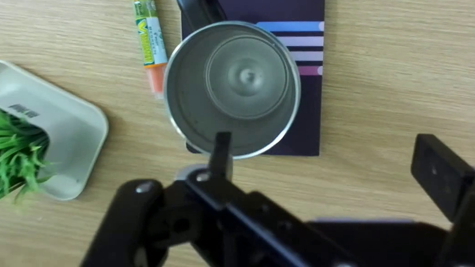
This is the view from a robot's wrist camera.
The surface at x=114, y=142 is 0.0 cm above the tabletop.
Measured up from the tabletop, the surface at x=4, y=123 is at 7.3 cm.
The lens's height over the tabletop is 33.0 cm.
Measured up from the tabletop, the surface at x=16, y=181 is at 7.4 cm.
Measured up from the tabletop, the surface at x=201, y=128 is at 9.1 cm.
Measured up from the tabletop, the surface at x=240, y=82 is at 5.1 cm.
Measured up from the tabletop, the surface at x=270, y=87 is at 5.1 cm.
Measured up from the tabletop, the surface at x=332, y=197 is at 0.0 cm.
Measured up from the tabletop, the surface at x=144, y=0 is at 1.9 cm.
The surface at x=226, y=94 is 5.6 cm above the tabletop.
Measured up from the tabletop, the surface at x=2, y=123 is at 7.4 cm.
